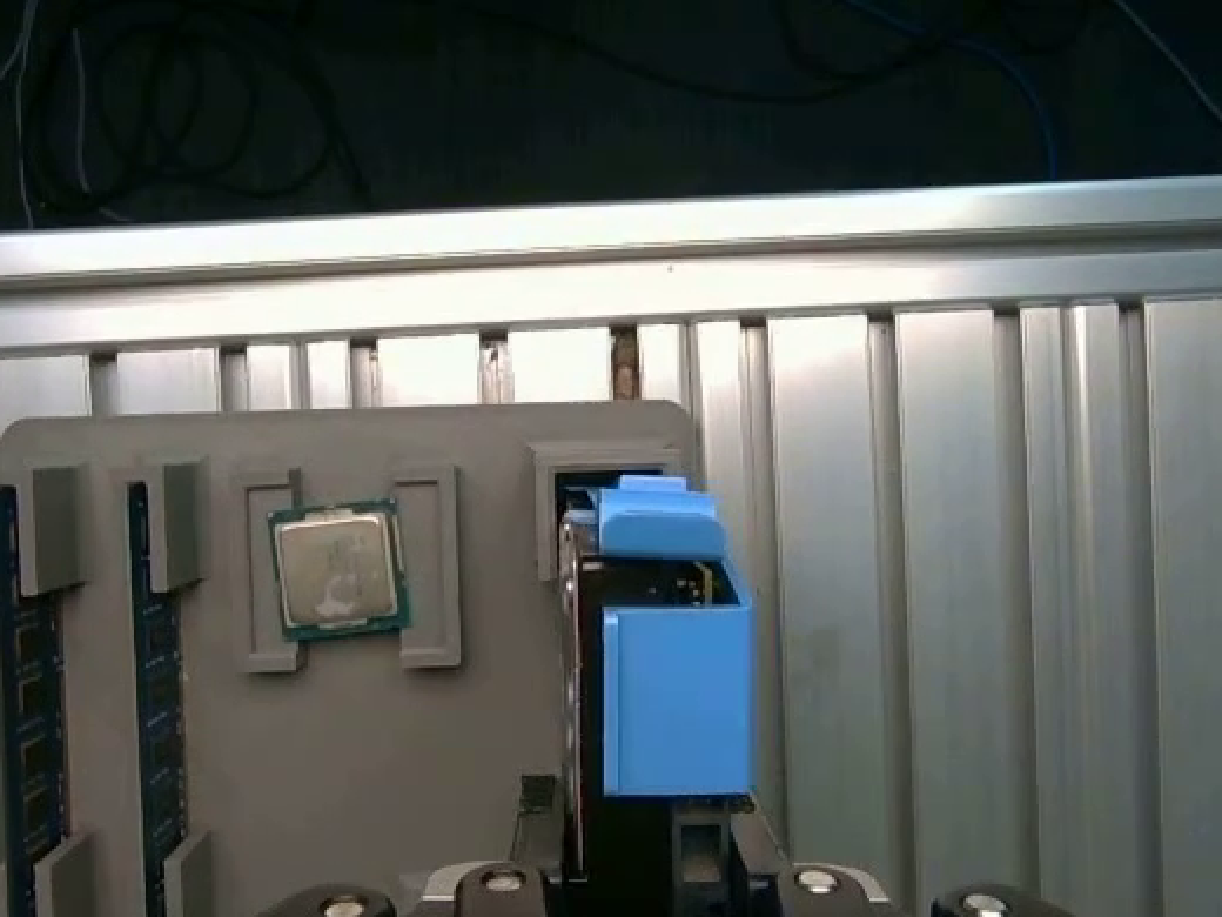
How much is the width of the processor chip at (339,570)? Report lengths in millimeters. about 35mm
